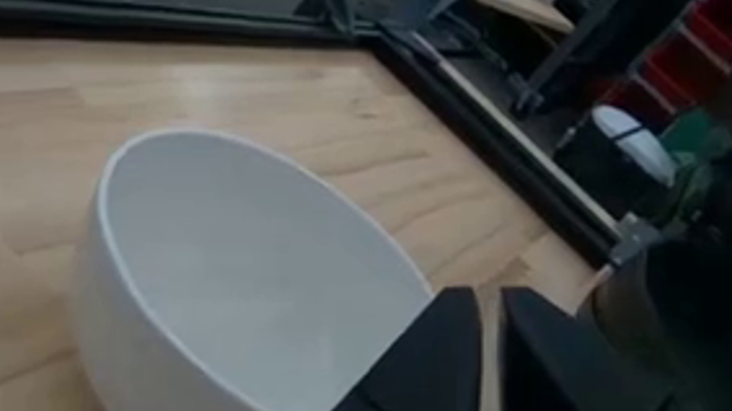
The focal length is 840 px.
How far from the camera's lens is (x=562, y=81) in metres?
4.273

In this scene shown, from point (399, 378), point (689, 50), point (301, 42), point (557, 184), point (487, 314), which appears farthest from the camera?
point (689, 50)

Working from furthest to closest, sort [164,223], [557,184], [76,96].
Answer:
1. [557,184]
2. [76,96]
3. [164,223]

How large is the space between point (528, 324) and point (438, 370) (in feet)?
0.053

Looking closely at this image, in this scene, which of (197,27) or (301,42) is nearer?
(197,27)

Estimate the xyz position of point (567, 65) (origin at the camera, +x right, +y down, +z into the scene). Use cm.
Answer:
(104.0, -71.7, 422.9)

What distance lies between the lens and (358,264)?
0.360 m

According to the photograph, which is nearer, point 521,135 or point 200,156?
point 200,156

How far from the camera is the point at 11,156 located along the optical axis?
371 mm

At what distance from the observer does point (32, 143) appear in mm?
386

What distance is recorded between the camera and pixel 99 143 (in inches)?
16.49

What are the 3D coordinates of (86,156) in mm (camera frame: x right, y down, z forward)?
(-132, -24, 406)

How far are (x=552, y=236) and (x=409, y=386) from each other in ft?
2.312

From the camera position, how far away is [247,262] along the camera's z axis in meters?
0.353

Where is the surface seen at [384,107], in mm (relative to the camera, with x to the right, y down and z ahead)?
(17, -86, 729)

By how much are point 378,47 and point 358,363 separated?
525 millimetres

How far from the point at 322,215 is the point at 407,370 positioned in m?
0.283

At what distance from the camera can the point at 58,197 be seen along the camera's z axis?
0.370m

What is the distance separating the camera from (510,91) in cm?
450.7

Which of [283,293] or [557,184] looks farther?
[557,184]

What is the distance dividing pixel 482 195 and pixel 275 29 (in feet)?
0.729

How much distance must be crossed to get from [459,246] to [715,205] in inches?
7.21

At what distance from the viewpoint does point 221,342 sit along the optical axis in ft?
1.121
